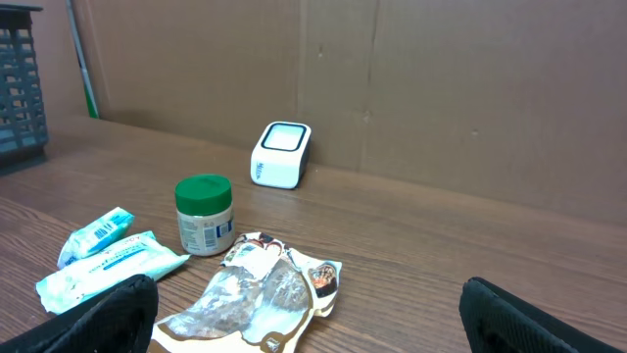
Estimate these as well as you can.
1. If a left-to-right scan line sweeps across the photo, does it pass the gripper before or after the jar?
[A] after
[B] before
[A] after
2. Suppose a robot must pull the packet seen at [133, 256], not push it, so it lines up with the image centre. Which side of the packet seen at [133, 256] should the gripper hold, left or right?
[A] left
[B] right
[B] right
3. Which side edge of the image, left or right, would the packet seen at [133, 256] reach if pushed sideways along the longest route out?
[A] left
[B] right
[B] right
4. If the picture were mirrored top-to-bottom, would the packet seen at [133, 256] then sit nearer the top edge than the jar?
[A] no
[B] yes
[B] yes
